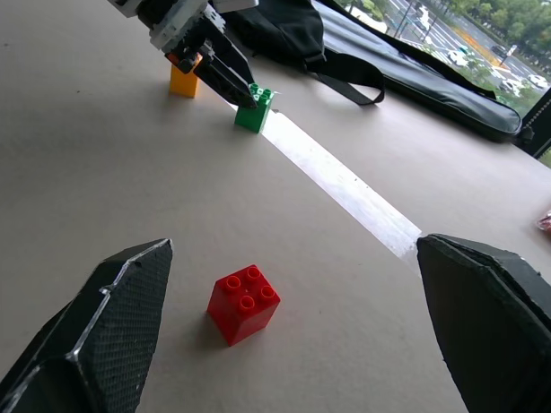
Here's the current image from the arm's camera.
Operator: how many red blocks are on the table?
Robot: there's one red block.
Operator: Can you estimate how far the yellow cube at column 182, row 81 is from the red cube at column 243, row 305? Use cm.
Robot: 28.6 cm
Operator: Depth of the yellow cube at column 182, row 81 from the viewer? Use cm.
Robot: 39.0 cm
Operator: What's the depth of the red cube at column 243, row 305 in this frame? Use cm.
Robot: 19.8 cm
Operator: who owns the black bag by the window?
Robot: can't tell from the photo
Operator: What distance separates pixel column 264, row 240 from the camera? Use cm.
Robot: 27.9 cm
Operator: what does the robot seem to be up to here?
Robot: it looks like robot grippers are picking up or moving toy blocks on a table.
